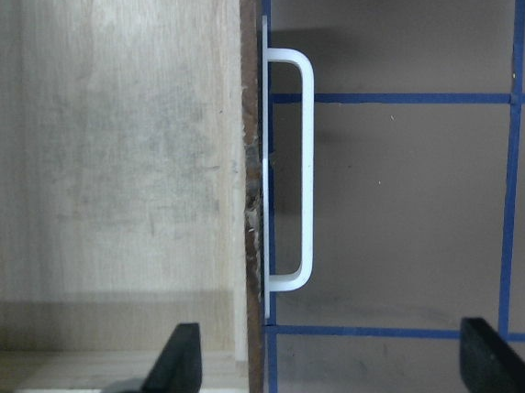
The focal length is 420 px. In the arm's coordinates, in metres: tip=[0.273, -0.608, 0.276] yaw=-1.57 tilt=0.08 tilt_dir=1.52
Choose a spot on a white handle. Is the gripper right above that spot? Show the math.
White handle: at (286, 282)
Spot straight below the gripper: (328, 206)
Error right in the picture ≈ -0.030 m
Error up in the picture ≈ -0.031 m
Picture right, in the arm's axes = (cos(yaw), sin(yaw)) = (cos(-1.57), sin(-1.57)) = (0.001, -1.000)
Picture up, in the arm's axes = (-sin(yaw), cos(yaw)) = (1.000, 0.001)
Move = error right × picture right + error up × picture up = -0.030 × (0.001, -1.000) + (-0.031) × (1.000, 0.001) = (-0.031, 0.030) m
Goal = tip + move = (0.273, -0.608) + (-0.031, 0.030) = (0.242, -0.578) m
Length of the move = √((-0.031)² + 0.030²) = 0.043 m
Lined up (within 0.02 m)? 0.043 ≥ 0.02, so no
